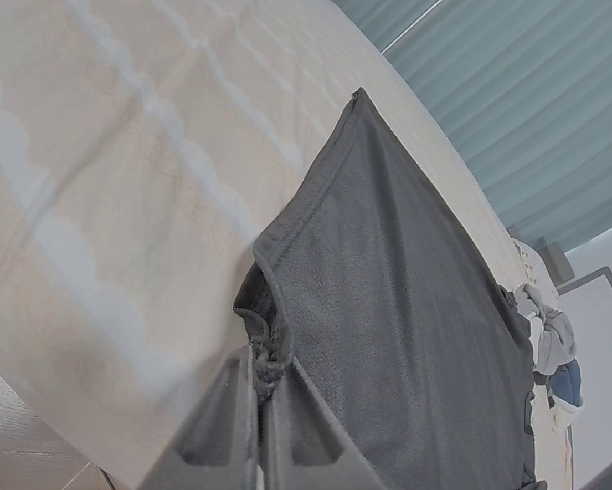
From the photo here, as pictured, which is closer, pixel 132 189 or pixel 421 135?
pixel 132 189

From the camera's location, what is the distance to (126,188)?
98 mm

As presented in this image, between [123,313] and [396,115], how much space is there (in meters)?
0.590

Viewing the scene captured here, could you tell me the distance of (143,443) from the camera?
0.267 ft

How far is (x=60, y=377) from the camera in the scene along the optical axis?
69mm

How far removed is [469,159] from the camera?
153.3 centimetres

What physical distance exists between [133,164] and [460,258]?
39.6 centimetres

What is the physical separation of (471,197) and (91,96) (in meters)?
0.925

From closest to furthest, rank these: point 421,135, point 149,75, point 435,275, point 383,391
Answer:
point 149,75
point 383,391
point 435,275
point 421,135

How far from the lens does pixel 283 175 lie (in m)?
0.178

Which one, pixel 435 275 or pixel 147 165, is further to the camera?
pixel 435 275

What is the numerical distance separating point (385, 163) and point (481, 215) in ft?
2.165

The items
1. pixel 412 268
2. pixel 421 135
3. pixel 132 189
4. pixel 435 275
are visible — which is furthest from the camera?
pixel 421 135

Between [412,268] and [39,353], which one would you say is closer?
[39,353]

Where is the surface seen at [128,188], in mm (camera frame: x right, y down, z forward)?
(-70, -22, 99)

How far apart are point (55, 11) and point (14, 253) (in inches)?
5.55

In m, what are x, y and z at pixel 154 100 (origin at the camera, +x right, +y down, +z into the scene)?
(-0.077, -0.074, 0.123)

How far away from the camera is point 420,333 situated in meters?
0.216

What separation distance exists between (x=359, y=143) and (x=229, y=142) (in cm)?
17.0

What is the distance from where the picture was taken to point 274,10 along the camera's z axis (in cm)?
34.1

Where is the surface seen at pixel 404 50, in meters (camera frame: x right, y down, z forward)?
(0.578, -1.033, 1.340)

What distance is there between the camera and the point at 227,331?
0.367 feet

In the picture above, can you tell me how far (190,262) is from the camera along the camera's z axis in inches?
4.31
